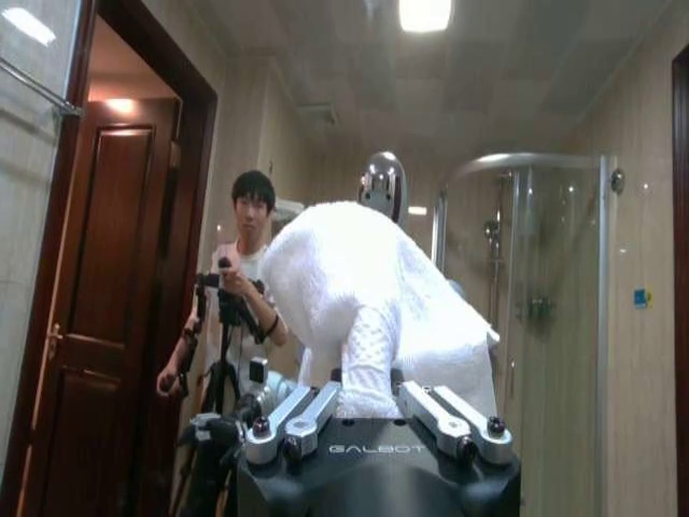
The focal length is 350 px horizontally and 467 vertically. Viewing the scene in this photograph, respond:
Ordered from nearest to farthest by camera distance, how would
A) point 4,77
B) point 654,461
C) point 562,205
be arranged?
point 4,77 < point 654,461 < point 562,205

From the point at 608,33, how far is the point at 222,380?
217.0cm

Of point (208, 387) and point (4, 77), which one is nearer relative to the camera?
point (4, 77)

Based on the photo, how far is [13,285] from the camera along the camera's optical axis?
1.104 metres

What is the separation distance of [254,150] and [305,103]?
58.3cm

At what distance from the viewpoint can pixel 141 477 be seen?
71.29 inches

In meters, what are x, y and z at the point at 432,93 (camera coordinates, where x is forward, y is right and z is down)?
(2.204, 0.517, -0.784)

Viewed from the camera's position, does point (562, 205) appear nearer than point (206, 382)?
No

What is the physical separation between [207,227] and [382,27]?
1261 mm

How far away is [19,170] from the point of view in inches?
43.39

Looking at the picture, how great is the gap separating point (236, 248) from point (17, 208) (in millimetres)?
793

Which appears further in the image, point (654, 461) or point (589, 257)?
point (589, 257)

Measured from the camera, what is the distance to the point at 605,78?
192.1 cm

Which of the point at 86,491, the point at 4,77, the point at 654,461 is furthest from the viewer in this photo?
the point at 86,491

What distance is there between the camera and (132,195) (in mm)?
1984

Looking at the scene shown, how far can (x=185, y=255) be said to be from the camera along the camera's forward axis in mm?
1910

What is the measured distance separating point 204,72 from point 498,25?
61.14 inches

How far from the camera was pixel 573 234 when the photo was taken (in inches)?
82.42

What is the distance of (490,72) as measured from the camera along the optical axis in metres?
1.983

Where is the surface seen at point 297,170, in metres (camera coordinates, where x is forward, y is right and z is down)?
(2.634, -0.392, -0.502)

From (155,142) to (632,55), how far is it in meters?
2.554

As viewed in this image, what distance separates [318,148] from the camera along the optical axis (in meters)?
2.956

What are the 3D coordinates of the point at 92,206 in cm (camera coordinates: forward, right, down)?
(202.5, -150.5, -23.1)
